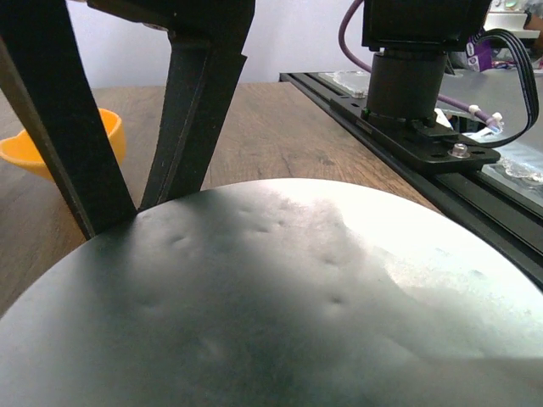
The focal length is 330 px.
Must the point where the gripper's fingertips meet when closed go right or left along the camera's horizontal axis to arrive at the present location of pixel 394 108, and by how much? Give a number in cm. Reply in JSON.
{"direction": "right", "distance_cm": 10.6}

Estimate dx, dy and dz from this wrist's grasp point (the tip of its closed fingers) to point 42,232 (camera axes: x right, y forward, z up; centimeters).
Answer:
(-12.4, 8.0, 2.1)

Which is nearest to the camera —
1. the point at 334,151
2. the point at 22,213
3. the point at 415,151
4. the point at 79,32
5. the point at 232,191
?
the point at 232,191

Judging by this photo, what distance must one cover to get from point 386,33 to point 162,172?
253 mm

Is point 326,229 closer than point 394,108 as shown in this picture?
Yes

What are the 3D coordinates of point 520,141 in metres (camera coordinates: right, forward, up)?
(0.219, 0.294, 0.058)

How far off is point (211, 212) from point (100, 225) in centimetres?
2.2

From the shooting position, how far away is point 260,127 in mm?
333

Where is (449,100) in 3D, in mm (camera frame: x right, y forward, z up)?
(196, 370, 119)

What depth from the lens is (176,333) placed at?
0.150 feet

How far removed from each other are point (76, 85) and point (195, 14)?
3.1 cm

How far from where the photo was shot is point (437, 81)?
0.928 feet

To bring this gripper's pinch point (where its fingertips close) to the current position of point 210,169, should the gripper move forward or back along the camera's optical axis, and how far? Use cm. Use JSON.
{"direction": "forward", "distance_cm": 15.3}

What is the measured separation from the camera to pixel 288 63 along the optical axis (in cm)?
57.4

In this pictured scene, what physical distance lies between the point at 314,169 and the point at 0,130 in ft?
0.955

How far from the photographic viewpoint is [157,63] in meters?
0.522

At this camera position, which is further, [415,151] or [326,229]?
[415,151]

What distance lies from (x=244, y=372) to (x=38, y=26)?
0.058m

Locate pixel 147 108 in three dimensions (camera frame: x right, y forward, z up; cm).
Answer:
(-15.0, 38.8, 11.5)

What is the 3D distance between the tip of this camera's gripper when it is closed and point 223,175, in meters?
0.159

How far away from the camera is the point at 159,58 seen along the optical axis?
0.520 m

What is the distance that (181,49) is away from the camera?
85 mm

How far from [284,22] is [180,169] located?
546mm

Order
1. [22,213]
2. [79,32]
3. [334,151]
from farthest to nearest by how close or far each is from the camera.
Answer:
[79,32], [334,151], [22,213]

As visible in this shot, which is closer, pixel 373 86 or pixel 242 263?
pixel 242 263

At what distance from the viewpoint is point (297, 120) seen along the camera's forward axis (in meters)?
0.354

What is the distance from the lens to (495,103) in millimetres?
421
